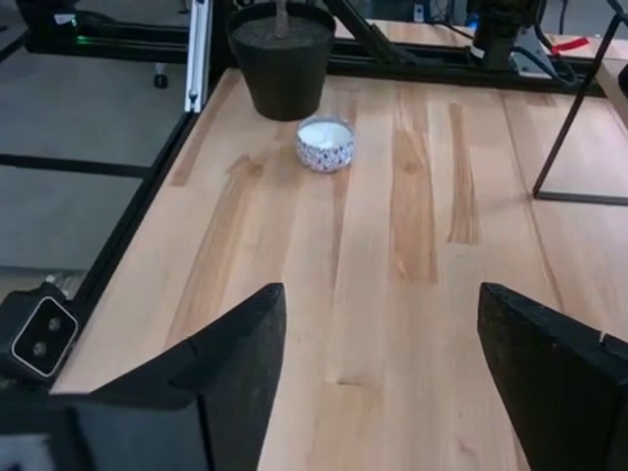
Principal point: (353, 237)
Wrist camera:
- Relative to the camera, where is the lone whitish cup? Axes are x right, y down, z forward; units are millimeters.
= (-26, -93, 431)
